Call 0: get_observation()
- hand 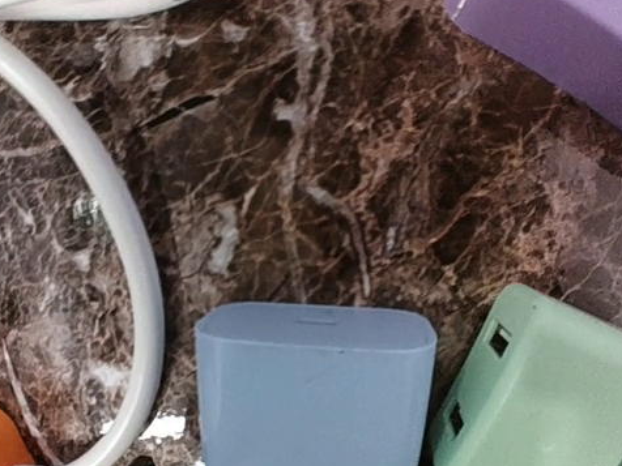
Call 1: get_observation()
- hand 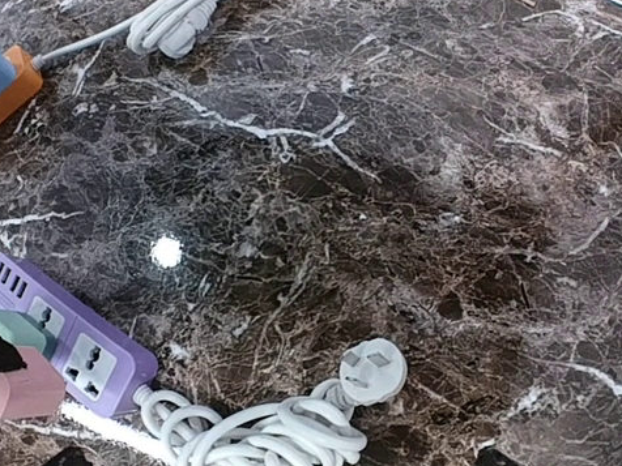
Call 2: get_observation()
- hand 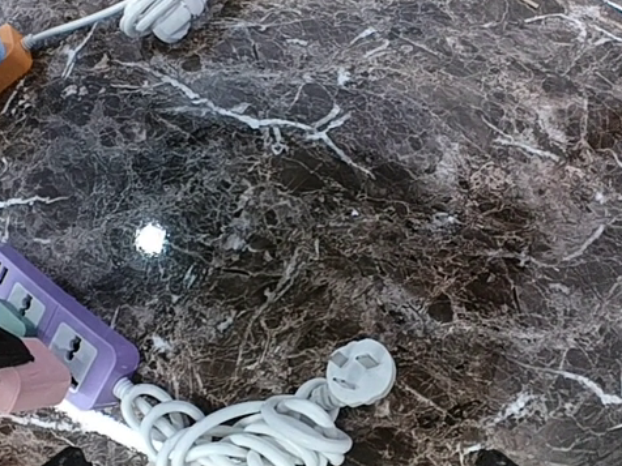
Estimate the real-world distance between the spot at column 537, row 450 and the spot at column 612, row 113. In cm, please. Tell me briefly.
Straight line: 24.5 centimeters.
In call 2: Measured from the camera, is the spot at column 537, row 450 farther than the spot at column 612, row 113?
no
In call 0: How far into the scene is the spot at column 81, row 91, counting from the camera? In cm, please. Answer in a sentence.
The camera is 9.7 centimeters from the spot at column 81, row 91.
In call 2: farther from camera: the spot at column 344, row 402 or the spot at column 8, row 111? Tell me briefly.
Looks like the spot at column 8, row 111.
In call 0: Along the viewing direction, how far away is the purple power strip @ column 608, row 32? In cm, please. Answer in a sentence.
Its depth is about 5.7 centimeters.
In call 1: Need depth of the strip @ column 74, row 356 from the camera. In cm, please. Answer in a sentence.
It's about 25.3 centimeters away.
